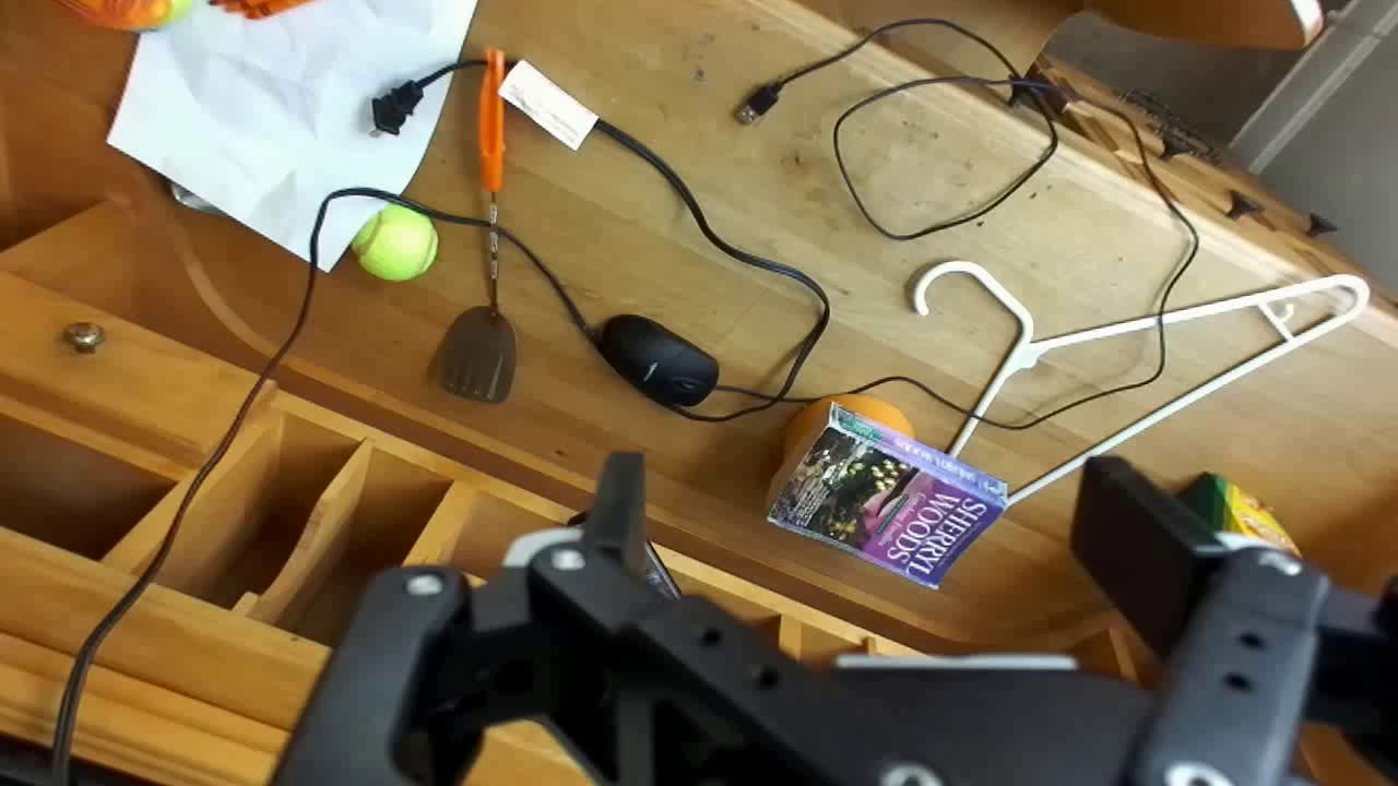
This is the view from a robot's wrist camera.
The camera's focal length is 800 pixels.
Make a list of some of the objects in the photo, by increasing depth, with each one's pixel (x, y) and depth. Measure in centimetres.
wooden drawer organizer: [107, 421]; 53.3 cm
black power cord: [390, 110]; 58.9 cm
white paper sheet: [260, 120]; 61.3 cm
yellow green tennis ball: [399, 243]; 61.6 cm
purple book: [864, 488]; 65.9 cm
black computer mouse: [668, 369]; 67.7 cm
orange round object: [813, 417]; 69.7 cm
orange handled spatula: [478, 350]; 71.4 cm

